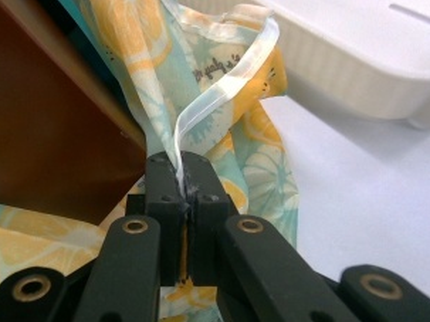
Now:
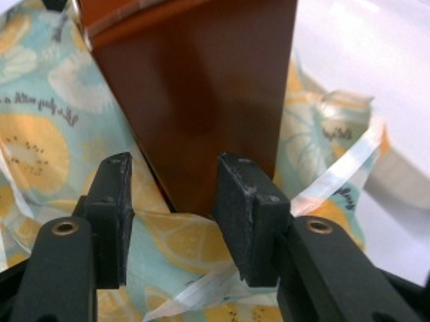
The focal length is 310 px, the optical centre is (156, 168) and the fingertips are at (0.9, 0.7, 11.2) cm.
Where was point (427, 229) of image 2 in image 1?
[400, 145]
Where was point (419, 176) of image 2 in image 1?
[370, 71]
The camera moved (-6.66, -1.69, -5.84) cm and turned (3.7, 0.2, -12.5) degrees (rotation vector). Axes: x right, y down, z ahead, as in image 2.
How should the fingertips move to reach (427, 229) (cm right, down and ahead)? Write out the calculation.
Match in image 1: (400, 145)
Lens distortion: small
Without the rotation = (400, 145) rotated by (-3.7, -0.2, 12.5) degrees = (396, 218)
Shift in x = 396 - 427 = -31 px
Pixels from centre = 396 - 156 = 240 px
Depth = (focal length × move right - pixels from centre × move ahead) / shift = (310 × (-6.66) - 240 × (-5.84)) / (-31) = (-2064.6 - (-1401.6)) / (-31) = -663 / (-31) = 21.4 cm
Right of the camera ≈ 19.0 cm
Down from the camera ≈ 4.2 cm
Offset = (right, down, depth) - fingertips = (19.0, 4.2, 21.4) - (0.9, 0.7, 11.2) = (18.1, 3.5, 10.2) cm
Between the fingers? no
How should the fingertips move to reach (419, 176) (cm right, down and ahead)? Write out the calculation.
Match in image 1: (370, 71)
Lens distortion: small
Without the rotation = (370, 71) rotated by (-3.7, -0.2, 12.5) degrees = (379, 140)
Shift in x = 379 - 419 = -40 px
Pixels from centre = 379 - 156 = 223 px
Depth = (focal length × move right - pixels from centre × move ahead) / shift = (310 × (-6.66) - 223 × (-5.84)) / (-40) = (-2064.6 - (-1302.32)) / (-40) = -762.28 / (-40) = 19.1 cm
Right of the camera ≈ 16.4 cm
Down from the camera ≈ 0.5 cm
Offset = (right, down, depth) - fingertips = (16.4, 0.5, 19.1) - (0.9, 0.7, 11.2) = (15.5, -0.2, 7.9) cm
Between the fingers? no
